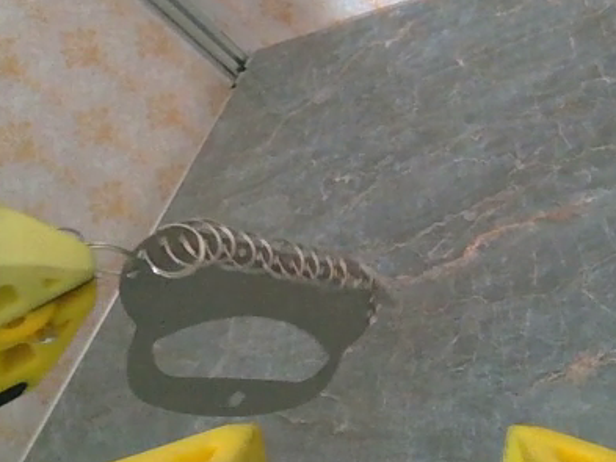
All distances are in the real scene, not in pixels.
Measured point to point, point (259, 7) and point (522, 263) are 53.9 centimetres apart.
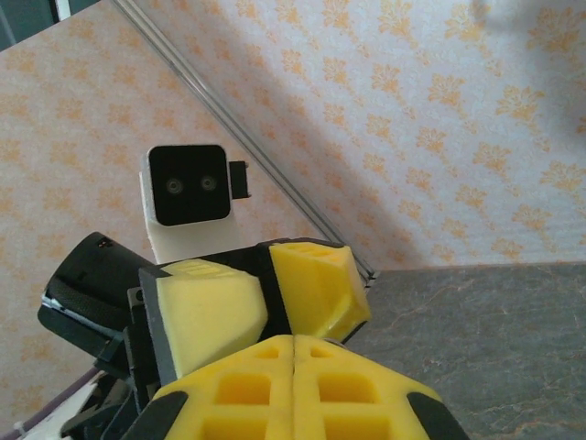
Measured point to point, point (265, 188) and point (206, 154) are 73.1 centimetres apart.
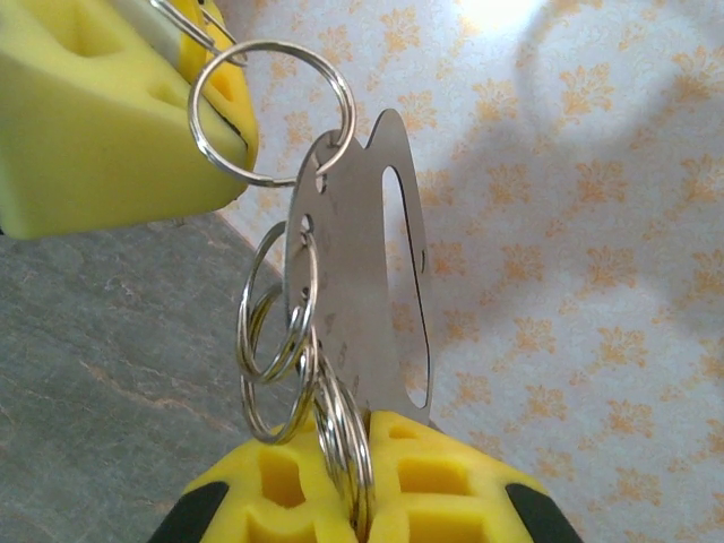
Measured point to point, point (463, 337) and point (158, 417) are 38.6 centimetres apart.
